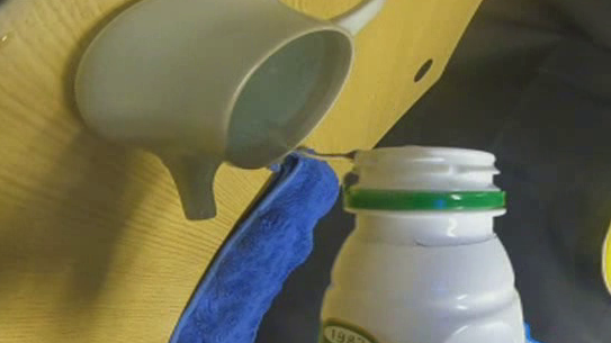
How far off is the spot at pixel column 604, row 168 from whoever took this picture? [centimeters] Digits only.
47.9
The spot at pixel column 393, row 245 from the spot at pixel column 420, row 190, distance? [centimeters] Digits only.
1.7
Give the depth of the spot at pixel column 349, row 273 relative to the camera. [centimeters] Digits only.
8.4
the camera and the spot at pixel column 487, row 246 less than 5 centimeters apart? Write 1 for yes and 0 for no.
0
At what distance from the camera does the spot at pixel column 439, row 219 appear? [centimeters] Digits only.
7.4
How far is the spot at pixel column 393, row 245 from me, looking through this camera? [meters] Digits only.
0.078
